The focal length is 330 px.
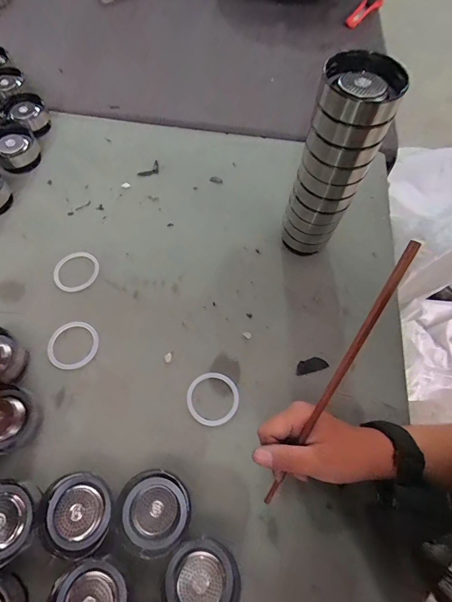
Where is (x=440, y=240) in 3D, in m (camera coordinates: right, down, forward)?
(0.332, -0.094, 0.513)

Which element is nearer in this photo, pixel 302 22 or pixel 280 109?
pixel 302 22

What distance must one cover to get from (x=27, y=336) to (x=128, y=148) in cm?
30.9

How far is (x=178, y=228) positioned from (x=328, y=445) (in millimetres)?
319

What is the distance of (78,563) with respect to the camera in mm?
277

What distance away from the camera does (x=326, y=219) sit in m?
0.36

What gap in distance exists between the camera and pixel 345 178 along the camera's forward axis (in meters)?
0.30

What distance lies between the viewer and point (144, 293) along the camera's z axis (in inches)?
16.14

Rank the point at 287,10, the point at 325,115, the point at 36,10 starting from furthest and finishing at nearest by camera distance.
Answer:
the point at 36,10, the point at 287,10, the point at 325,115

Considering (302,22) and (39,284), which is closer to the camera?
(39,284)

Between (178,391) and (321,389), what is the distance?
0.16 metres

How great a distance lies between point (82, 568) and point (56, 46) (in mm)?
778

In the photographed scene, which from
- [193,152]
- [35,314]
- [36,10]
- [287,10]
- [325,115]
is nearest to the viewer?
[325,115]

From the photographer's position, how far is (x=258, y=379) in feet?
1.21

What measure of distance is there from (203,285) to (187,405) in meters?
0.14

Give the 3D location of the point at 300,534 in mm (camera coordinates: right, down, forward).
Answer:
(69, 217, 308)

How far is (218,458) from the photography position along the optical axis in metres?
0.33

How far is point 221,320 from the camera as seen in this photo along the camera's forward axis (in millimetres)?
399

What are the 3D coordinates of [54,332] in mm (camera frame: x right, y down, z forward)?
(-198, 36, 384)

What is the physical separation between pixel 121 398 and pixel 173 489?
0.11m

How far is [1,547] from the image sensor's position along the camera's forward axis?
0.28m

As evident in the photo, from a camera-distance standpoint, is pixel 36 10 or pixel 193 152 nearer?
pixel 193 152

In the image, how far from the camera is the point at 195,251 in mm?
435
